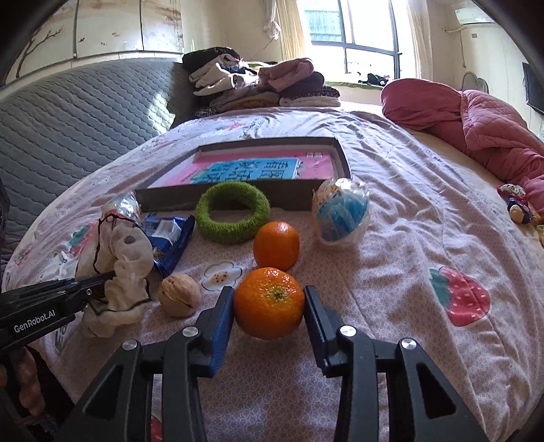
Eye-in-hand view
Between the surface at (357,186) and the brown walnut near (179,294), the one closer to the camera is the brown walnut near (179,294).
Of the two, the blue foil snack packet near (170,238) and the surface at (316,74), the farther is the surface at (316,74).
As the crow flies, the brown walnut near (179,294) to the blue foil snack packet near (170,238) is 6.4 centimeters.
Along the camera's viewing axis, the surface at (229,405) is 8.6 centimeters out.
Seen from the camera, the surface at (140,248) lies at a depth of 13.8 centimeters.
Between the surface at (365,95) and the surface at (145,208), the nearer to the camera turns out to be the surface at (145,208).
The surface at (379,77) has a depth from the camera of 204.2 centimeters.
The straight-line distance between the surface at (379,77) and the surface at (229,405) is 351.4 centimeters.
